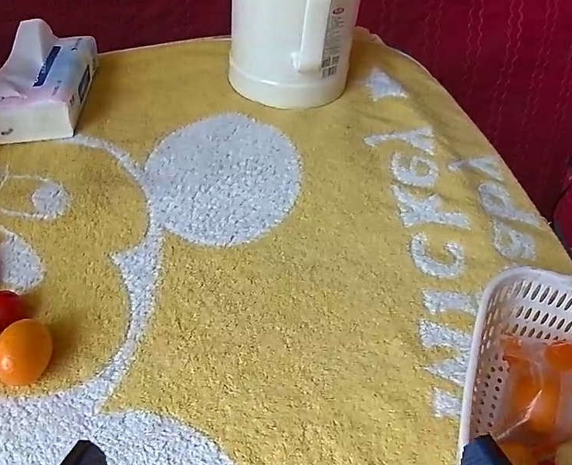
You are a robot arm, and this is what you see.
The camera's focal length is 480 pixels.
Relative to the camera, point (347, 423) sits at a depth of 27.4 centimeters.
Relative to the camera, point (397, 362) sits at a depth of 30.3 centimeters.
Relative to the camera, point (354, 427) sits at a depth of 27.2 centimeters.
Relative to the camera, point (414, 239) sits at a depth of 37.3 centimeters.
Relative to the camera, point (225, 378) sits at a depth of 28.7 centimeters.
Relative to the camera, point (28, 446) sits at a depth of 24.4 centimeters.
